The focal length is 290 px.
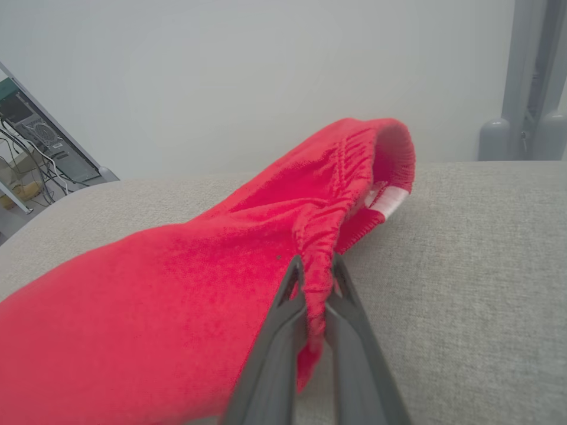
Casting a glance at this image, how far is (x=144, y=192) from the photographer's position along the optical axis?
355mm

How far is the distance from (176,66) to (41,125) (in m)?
1.025

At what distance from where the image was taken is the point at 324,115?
19.68 inches

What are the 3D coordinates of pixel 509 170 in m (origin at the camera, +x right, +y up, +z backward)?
(0.149, 0.028, -0.180)

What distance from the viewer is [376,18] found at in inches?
14.74

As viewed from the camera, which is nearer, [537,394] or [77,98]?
[537,394]

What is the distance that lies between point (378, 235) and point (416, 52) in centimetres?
33.3

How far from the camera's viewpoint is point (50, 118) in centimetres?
79.8

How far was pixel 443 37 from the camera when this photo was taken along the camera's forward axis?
358 mm

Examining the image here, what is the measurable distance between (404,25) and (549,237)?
1.132 feet

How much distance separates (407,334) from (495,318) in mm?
36

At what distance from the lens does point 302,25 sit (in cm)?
41.7

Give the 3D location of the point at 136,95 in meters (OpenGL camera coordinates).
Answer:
(-0.293, 0.233, -0.633)

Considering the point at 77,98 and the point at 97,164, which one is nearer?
the point at 77,98

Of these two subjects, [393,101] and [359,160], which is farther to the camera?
[393,101]

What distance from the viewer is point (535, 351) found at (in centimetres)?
9.4

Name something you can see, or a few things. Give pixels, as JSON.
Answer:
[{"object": "gathered waistband", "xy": [319, 260]}]

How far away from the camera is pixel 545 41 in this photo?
0.325m
